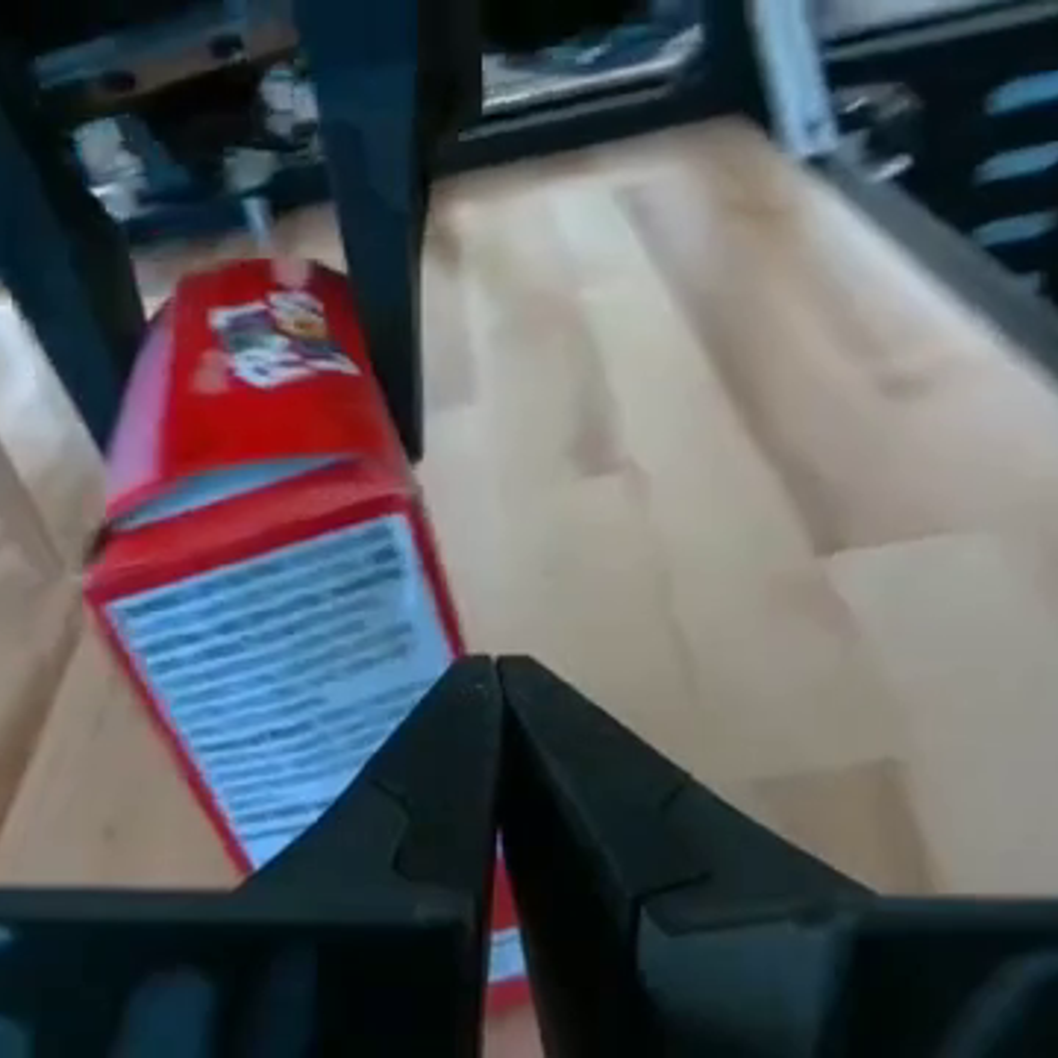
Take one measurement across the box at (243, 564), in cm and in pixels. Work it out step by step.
Real size ≈ 3.9 cm
Endpoints: (96, 617), (417, 503)
Apparent size = √((417 − 96)² + (617 − 503)²) = 341 px
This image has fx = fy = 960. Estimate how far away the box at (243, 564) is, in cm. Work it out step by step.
Distance = focal length × real size ÷ apparent size = 960 × 3.9 ÷ 341 = 11.0 cm
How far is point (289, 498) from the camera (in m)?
0.106
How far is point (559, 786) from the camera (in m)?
0.075
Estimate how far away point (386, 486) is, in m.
0.106
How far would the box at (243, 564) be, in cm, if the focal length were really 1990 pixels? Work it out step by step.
Distance = focal length × real size ÷ apparent size = 1990 × 3.9 ÷ 341 = 22.8 cm
